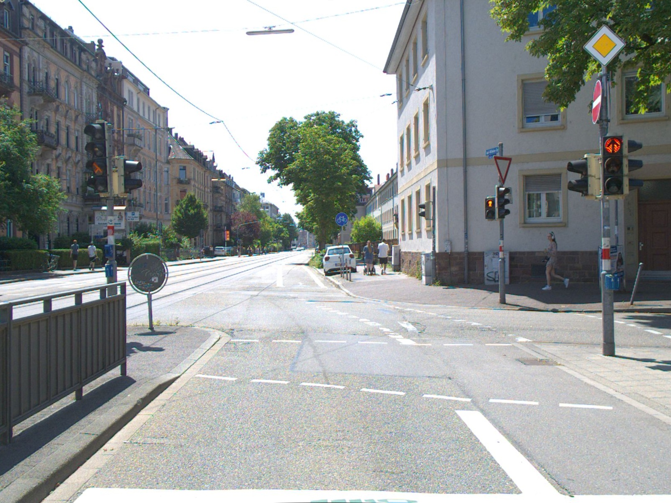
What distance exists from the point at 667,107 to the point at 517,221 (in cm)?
548

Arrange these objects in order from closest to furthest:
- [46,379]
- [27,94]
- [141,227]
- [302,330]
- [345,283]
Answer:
[46,379], [302,330], [345,283], [27,94], [141,227]

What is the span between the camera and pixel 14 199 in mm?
36227

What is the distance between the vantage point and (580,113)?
2174cm

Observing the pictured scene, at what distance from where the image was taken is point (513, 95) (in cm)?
2251

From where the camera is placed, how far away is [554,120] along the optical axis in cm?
2671

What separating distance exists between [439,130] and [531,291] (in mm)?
6365

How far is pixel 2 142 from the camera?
3633cm

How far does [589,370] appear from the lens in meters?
8.75

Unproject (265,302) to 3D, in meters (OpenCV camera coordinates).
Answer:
(-1.95, 1.35, 18.74)

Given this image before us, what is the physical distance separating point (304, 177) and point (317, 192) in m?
1.67

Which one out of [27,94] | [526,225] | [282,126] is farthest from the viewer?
[282,126]

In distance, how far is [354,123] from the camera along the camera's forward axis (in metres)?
63.4

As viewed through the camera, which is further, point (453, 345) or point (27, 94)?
point (27, 94)

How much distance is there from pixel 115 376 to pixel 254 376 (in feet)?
5.25

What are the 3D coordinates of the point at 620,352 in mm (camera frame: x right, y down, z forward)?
(4210, 1421, 10051)

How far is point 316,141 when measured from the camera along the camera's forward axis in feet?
170

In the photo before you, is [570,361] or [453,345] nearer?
[570,361]

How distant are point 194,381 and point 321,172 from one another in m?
44.8

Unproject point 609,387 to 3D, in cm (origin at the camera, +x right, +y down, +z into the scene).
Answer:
(309, 146, 766)

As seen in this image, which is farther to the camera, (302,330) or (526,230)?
(526,230)

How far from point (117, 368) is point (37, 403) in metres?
1.99

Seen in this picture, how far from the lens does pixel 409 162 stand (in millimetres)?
30355
